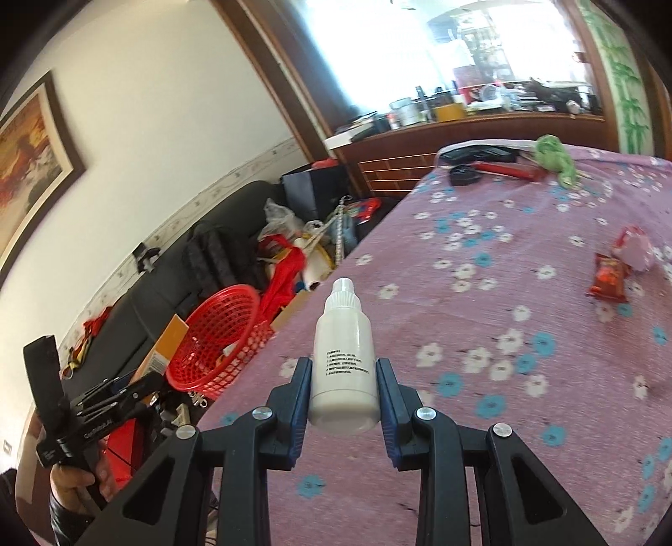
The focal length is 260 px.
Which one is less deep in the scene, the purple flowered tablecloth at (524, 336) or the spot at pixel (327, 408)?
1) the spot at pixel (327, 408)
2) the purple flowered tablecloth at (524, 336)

1

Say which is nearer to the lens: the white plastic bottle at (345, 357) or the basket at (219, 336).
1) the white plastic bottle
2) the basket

1

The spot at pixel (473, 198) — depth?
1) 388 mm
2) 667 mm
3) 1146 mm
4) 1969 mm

1

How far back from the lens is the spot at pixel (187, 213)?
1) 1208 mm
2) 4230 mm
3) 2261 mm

1

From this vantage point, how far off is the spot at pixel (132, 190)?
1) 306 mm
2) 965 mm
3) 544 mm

2

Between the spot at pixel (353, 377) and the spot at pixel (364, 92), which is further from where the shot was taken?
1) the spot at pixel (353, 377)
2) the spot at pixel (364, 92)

2

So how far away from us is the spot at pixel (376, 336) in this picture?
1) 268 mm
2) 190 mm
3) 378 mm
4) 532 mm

1

